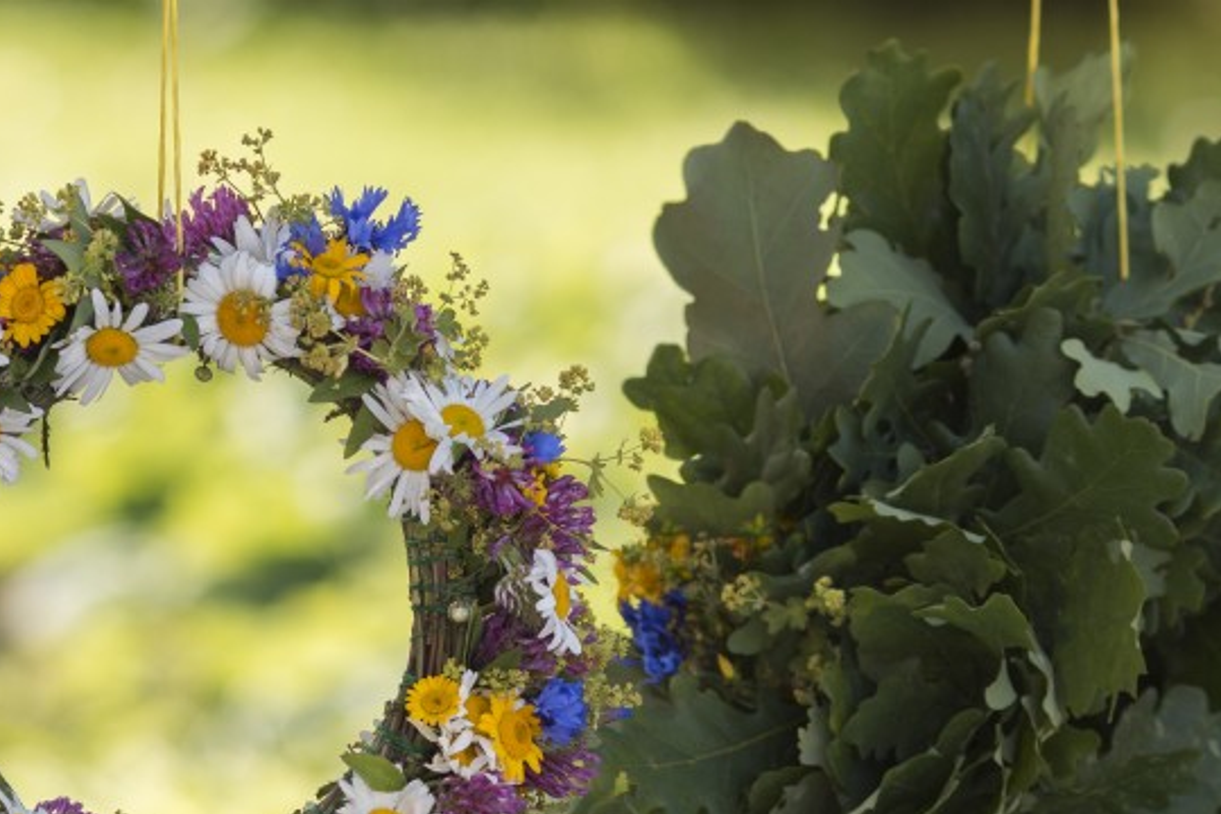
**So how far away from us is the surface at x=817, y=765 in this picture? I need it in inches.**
42.6

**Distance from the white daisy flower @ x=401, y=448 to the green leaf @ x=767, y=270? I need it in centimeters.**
19.0

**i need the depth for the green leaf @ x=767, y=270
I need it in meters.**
1.128

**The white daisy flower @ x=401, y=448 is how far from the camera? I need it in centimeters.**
100.4

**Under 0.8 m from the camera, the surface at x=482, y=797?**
No.

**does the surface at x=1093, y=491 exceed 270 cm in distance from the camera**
No.

